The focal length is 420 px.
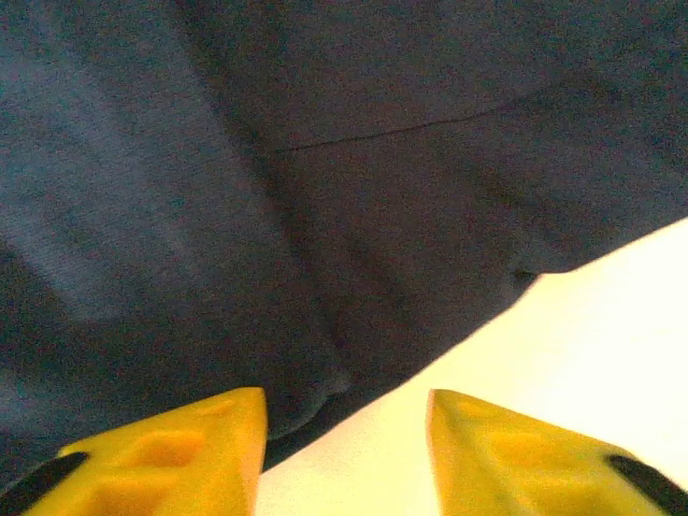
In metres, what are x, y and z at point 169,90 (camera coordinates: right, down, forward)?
(-0.043, -0.041, 0.104)

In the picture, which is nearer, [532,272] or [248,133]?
[248,133]

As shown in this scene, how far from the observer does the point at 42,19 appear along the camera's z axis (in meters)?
0.10

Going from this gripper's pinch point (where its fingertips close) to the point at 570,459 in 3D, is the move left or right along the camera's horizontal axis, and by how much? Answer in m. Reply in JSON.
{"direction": "right", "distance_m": 0.034}

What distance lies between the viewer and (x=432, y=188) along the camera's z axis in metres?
0.14

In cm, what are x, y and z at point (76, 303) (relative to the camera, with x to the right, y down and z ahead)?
(-6.7, 1.2, 10.6)

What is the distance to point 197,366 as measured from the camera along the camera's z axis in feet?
0.38

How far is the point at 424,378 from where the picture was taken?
0.15 m

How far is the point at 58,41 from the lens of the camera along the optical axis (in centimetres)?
9.7

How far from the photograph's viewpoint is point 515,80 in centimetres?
13.9

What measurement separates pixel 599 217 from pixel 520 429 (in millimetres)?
112

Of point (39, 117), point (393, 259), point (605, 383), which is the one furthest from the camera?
point (605, 383)

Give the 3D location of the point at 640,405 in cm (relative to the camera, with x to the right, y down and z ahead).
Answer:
(13.3, 6.6, 18.6)

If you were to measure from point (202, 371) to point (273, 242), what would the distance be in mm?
40

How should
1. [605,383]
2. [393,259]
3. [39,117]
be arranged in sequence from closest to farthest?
[39,117] < [393,259] < [605,383]

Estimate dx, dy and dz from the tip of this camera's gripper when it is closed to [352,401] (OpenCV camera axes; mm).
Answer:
(2, 12, 41)

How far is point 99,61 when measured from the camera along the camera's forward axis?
3.90 inches

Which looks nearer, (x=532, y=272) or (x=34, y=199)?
(x=34, y=199)

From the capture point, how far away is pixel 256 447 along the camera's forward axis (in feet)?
0.29

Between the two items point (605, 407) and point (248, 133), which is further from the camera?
point (605, 407)

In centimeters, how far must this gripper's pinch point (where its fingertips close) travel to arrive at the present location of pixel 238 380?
3.8

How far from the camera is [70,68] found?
0.10 metres

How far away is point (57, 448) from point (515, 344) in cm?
15.0

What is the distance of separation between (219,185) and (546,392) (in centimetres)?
14.8

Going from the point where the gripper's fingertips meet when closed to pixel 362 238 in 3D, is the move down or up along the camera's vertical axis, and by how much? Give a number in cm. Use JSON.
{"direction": "up", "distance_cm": 4.0}

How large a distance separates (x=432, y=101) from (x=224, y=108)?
0.06m

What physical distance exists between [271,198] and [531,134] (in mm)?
91
